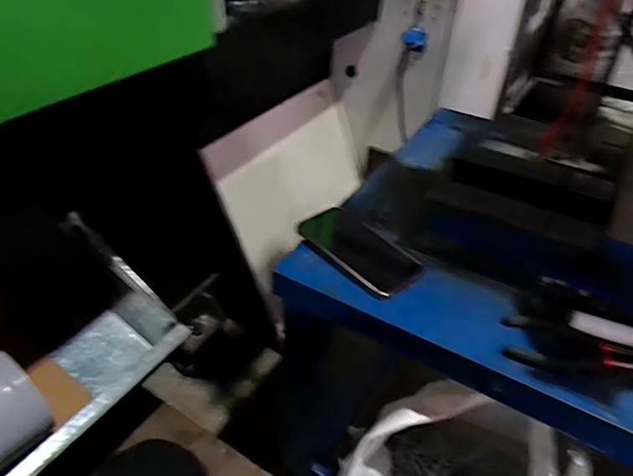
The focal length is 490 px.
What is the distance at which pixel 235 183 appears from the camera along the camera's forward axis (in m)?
1.122

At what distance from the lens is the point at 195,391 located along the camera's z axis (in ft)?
3.974

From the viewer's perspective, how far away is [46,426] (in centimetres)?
73.8

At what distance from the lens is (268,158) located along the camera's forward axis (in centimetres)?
116.9

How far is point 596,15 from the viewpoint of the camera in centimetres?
211.6

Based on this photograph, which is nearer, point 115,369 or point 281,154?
point 115,369

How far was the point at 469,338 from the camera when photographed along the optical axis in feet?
1.696

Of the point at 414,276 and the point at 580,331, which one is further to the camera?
the point at 414,276

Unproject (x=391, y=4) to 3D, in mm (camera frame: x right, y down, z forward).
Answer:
(193, -601, 1257)

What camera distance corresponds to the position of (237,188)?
1132mm

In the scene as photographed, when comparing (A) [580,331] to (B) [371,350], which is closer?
(A) [580,331]

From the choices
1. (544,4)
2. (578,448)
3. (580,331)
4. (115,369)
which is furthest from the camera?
(544,4)

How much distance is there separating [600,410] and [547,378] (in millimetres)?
52

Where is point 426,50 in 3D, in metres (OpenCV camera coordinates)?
(0.281, -0.478, 1.244)

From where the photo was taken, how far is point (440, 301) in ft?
1.820

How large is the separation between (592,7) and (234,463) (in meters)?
2.299

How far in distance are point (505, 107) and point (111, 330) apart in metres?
1.733

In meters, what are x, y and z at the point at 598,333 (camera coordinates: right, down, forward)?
(0.296, 0.101, 0.512)

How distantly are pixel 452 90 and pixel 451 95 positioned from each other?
0.64 inches

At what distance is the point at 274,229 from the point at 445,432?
63.9cm

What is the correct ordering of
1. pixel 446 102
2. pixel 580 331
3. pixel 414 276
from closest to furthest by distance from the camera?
pixel 580 331
pixel 414 276
pixel 446 102

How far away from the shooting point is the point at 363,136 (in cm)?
144.7

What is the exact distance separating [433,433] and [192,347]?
0.617 metres
